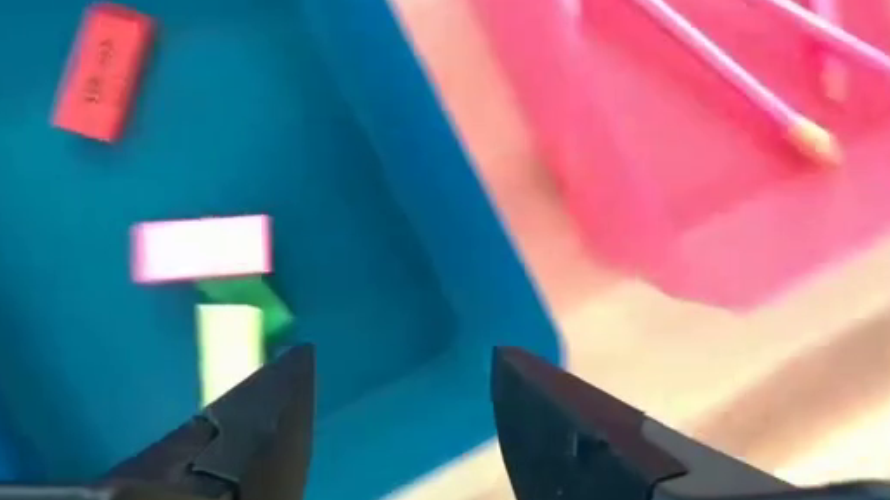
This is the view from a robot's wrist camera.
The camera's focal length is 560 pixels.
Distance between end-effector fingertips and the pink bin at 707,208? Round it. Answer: 19 centimetres
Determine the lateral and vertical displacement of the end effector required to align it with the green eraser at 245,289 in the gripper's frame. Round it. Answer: left: 5 centimetres, then down: 2 centimetres
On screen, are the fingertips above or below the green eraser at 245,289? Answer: below
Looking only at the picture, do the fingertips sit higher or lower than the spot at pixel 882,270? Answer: lower
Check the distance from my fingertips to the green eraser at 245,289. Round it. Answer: 11 centimetres
